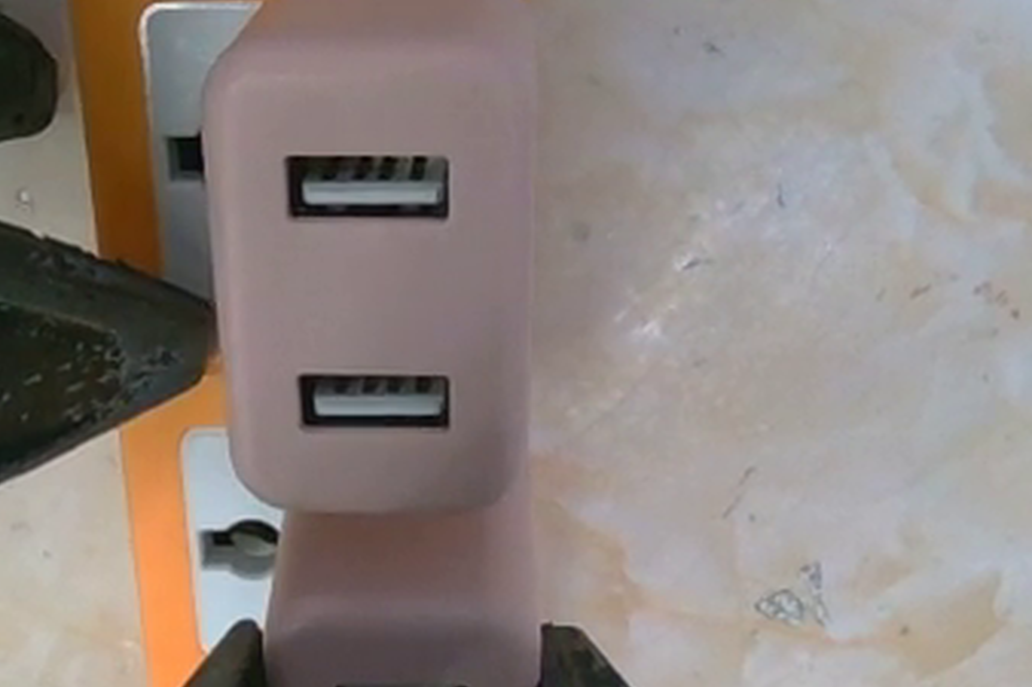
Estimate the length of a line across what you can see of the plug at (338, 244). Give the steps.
Actual size ≈ 2.4 cm
Endpoints: (212, 244), (529, 244)
Size in pixels = 529 - 212 = 317 px
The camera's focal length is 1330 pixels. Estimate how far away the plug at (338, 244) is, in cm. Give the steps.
Depth = focal length × actual size / size in pixels = 1330 × 2.4 / 317 = 10.1 cm
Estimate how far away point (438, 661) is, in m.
0.119
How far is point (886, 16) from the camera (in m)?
0.167
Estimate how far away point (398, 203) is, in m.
0.100
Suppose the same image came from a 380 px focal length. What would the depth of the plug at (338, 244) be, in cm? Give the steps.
Depth = focal length × actual size / size in pixels = 380 × 2.4 / 317 = 2.9 cm
